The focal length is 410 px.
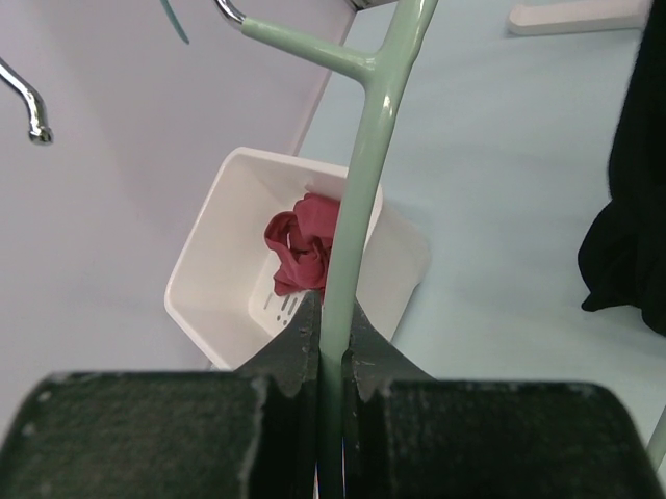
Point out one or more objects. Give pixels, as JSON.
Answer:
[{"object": "green hanger", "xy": [359, 199]}]

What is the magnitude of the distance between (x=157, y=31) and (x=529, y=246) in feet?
2.03

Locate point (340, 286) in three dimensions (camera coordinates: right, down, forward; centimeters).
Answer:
(0.1, 0.8, 9.8)

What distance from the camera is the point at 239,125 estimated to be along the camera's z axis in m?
0.74

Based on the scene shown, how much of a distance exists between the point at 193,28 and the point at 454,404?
766 mm

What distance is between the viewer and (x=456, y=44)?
2.085 ft

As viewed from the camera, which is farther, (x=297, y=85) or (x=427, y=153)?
(x=297, y=85)

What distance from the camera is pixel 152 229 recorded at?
677 mm

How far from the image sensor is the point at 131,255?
664mm

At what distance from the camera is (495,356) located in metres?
0.46

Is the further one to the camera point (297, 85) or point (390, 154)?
point (297, 85)

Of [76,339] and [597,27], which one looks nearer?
[597,27]

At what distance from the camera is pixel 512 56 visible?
1.845ft

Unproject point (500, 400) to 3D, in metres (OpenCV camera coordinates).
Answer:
(0.013, 0.012, 0.033)

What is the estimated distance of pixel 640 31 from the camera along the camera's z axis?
1.519 ft

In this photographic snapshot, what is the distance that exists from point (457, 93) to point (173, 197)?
1.600 ft

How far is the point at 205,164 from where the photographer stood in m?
0.72

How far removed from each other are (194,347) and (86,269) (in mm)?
246
